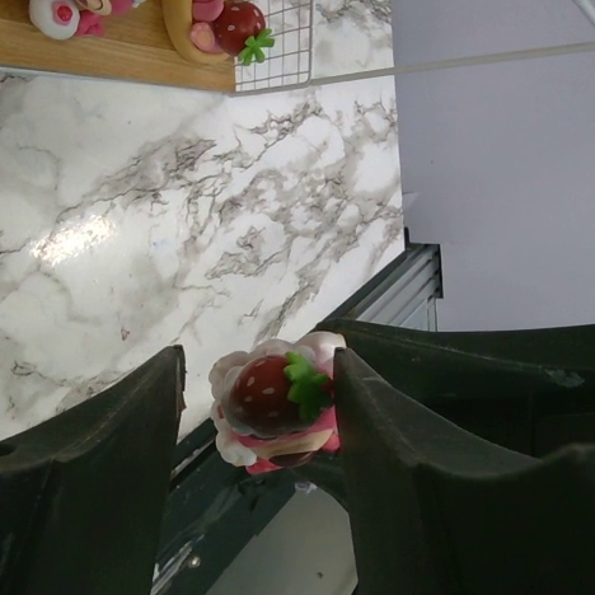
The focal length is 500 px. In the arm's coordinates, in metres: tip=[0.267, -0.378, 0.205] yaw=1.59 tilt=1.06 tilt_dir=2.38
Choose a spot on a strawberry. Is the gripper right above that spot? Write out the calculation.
Strawberry: at (279, 397)
Where the gripper would land: (256, 358)
Offset right in the image ~ -0.010 m (measured parallel to the ground, though from here the point appears right of the landing spot)
Offset up in the image ~ -0.005 m
Image right, in the arm's axes = (cos(yaw), sin(yaw)) = (cos(1.59), sin(1.59)) = (-0.019, 1.000)
Image up, in the arm's axes = (-sin(yaw), cos(yaw)) = (-1.000, -0.019)
Move = offset right * image right + offset up * image up = -0.010 * (-0.019, 1.000) + (-0.005) * (-1.000, -0.019) = (0.005, -0.010) m
Goal = tip + move = (0.267, -0.378) + (0.005, -0.010) = (0.272, -0.388) m
Length of the move = sqrt(0.005**2 + (-0.010)**2) = 0.011 m
Lined up (within 0.02 m)? 0.011 < 0.02, so yes
